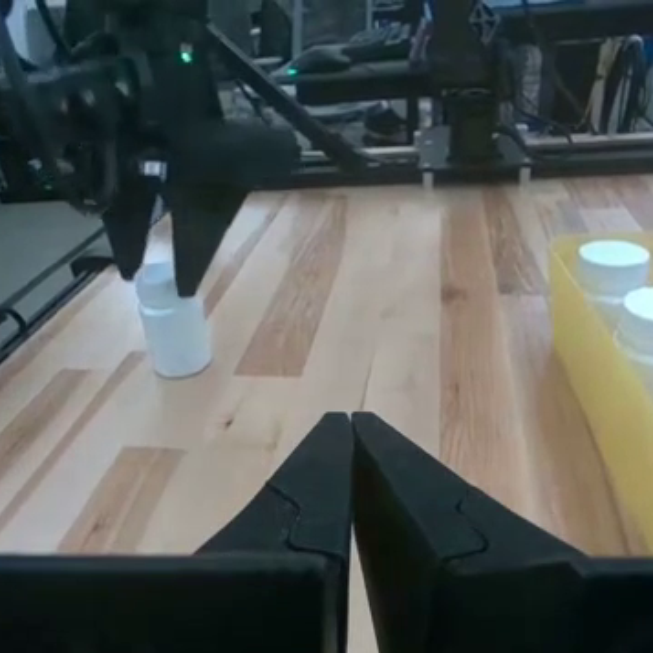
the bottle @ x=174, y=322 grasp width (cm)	4.0
